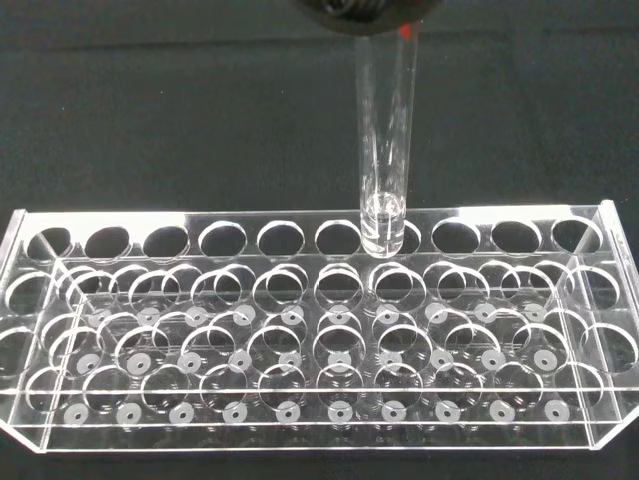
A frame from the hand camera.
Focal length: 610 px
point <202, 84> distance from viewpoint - 0.412 meters.
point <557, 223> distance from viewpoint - 0.253 meters.
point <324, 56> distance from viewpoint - 0.424 meters.
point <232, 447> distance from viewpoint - 0.272 meters.
